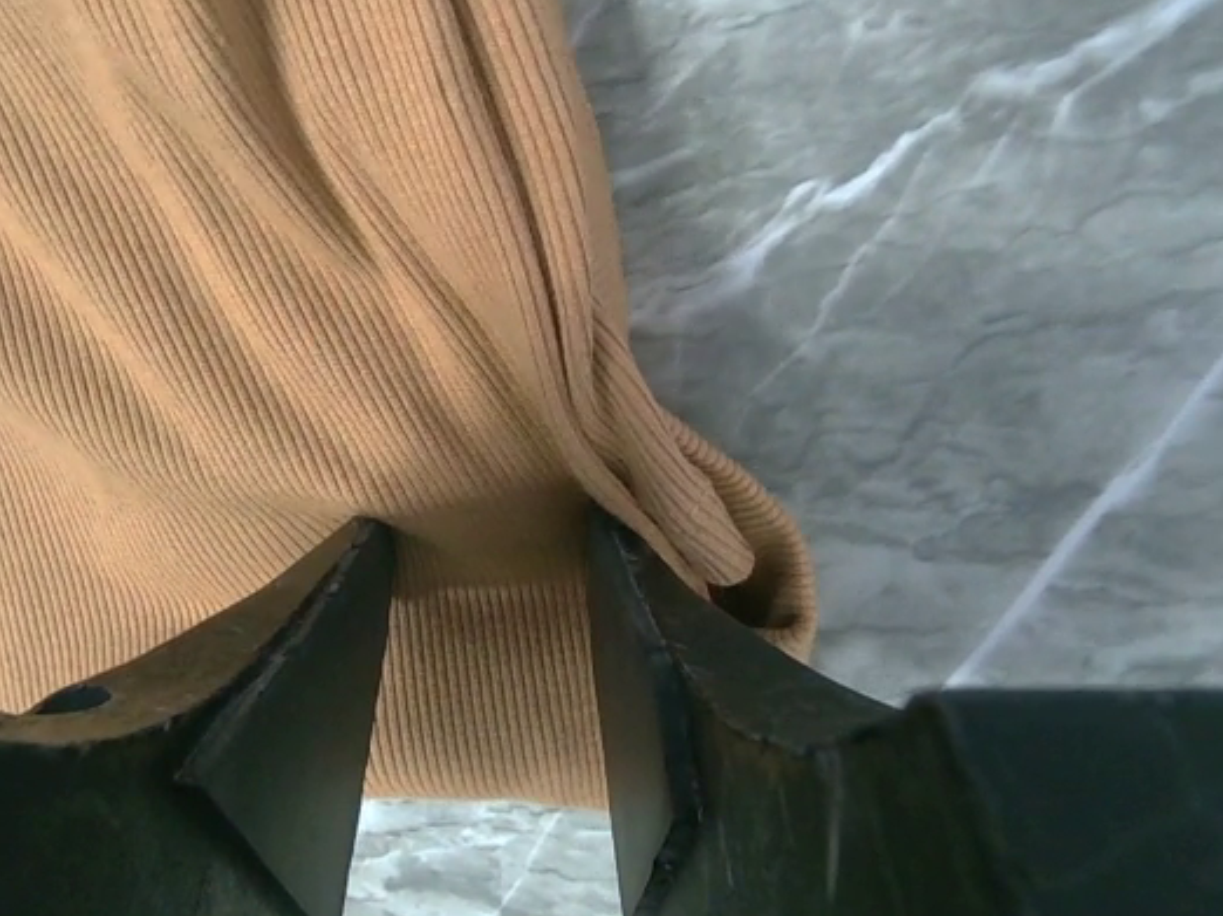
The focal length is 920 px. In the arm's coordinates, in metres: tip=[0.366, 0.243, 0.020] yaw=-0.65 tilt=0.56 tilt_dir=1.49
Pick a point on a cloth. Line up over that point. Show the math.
Cloth: pixel (186, 228)
Where the gripper would land: (486, 531)
Offset right in the picture ≈ -0.038 m
Offset up in the picture ≈ 0.050 m
Picture right, in the arm's axes = (cos(yaw), sin(yaw)) = (cos(-0.65), sin(-0.65)) = (0.796, -0.605)
Picture up, in the arm's axes = (-sin(yaw), cos(yaw)) = (0.605, 0.796)
Move = offset right × picture right + offset up × picture up = -0.038 × (0.796, -0.605) + 0.050 × (0.605, 0.796) = (0.000, 0.063) m
New position = tip + move = (0.366, 0.243) + (0.000, 0.063) = (0.366, 0.306) m
Distance to move = √(0.000² + 0.063²) = 0.063 m
Lined up before the move (within 0.02 m)? 0.063 ≥ 0.02, so no
